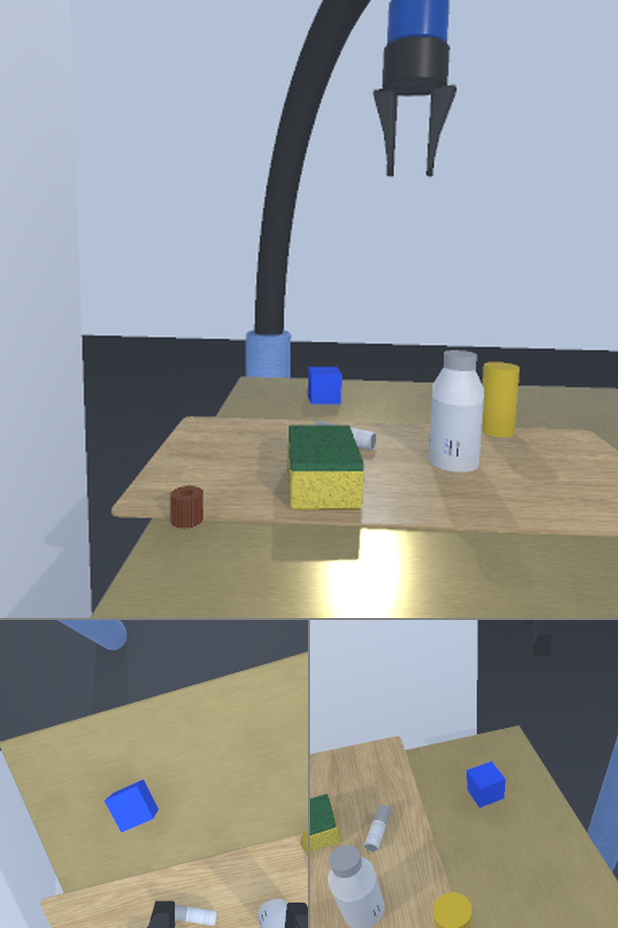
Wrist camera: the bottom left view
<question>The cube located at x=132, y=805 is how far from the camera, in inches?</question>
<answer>About 15.6 in.</answer>
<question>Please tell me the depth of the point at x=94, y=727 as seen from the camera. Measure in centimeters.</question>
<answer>About 43.0 cm.</answer>
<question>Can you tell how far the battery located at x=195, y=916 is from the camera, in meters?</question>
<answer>About 0.431 m.</answer>
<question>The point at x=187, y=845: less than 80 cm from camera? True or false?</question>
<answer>True.</answer>
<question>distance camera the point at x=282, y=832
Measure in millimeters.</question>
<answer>About 417 mm.</answer>
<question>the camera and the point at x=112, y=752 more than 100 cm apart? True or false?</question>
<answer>False.</answer>
